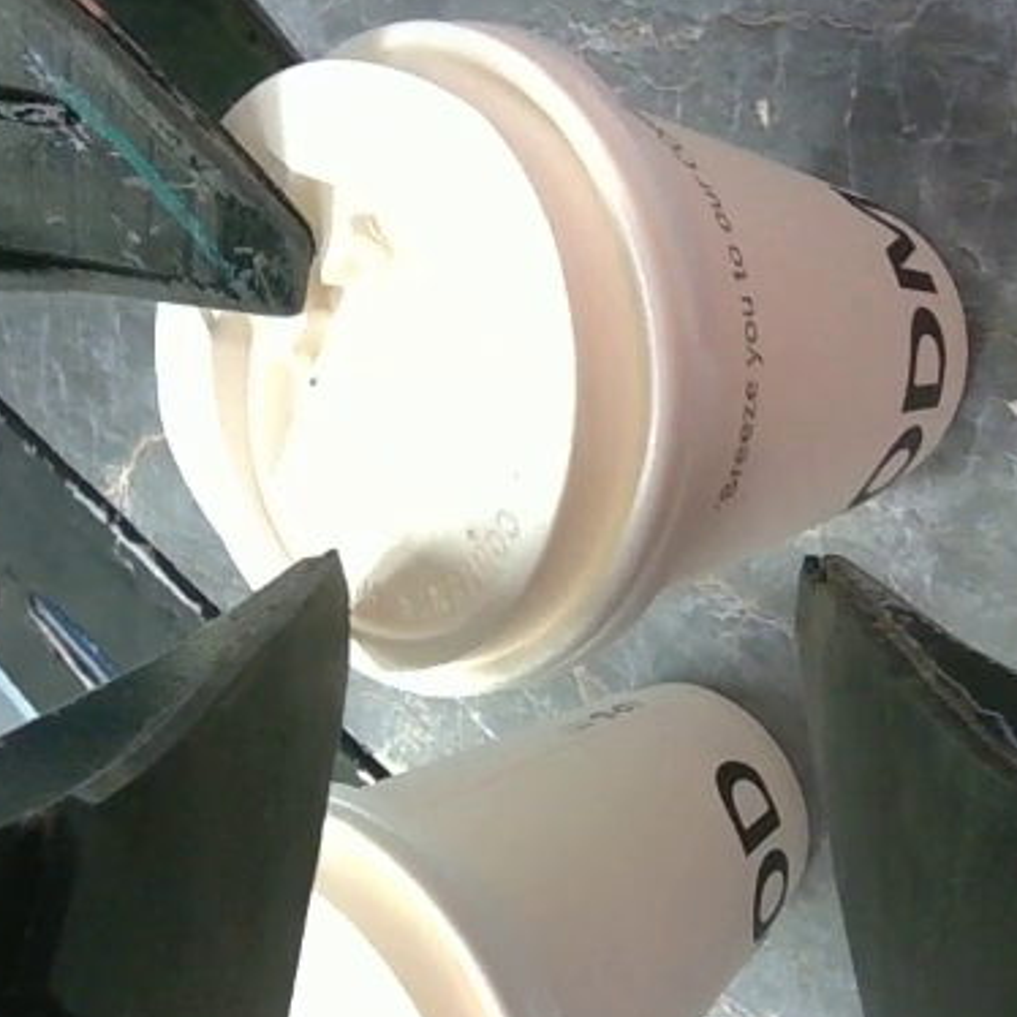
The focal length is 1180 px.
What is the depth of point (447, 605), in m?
0.14
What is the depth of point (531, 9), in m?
0.28
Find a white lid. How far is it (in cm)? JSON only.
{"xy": [409, 382], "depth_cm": 14.4}
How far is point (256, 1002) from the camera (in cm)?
10.3
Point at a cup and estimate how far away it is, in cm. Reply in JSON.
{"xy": [561, 876], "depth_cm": 20.0}
